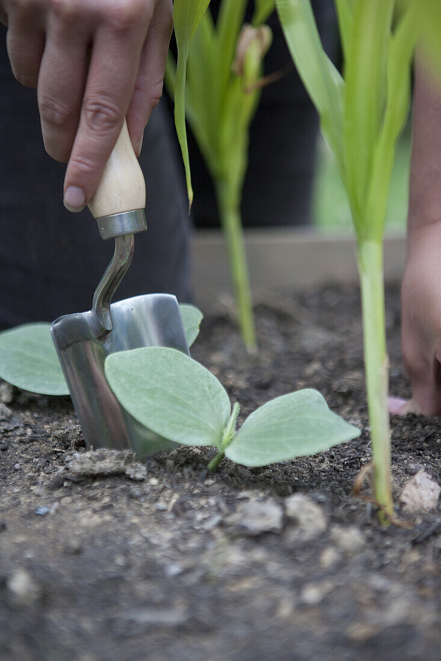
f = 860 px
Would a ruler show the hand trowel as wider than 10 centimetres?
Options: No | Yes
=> No
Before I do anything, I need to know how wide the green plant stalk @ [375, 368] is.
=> 0.9 centimetres.
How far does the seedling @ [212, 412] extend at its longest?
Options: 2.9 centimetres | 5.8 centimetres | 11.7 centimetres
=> 11.7 centimetres
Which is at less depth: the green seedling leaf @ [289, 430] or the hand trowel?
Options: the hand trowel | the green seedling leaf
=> the green seedling leaf
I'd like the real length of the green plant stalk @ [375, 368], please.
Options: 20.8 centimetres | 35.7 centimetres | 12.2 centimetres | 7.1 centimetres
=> 12.2 centimetres
